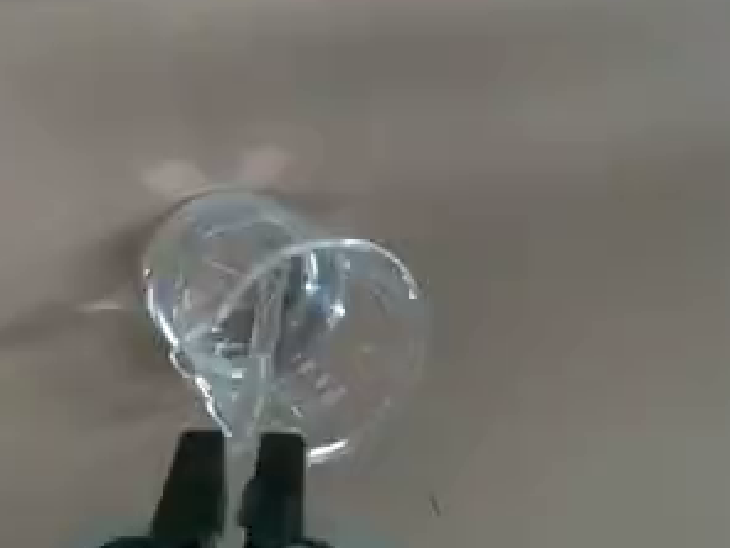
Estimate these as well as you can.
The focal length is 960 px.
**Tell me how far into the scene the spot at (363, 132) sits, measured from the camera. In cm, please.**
30.3 centimeters or so.

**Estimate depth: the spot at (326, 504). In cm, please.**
Depth: 33.7 centimeters.

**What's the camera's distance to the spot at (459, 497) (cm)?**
Around 36.3 centimeters.

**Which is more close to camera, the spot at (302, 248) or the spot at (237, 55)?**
The spot at (302, 248) sits closer.

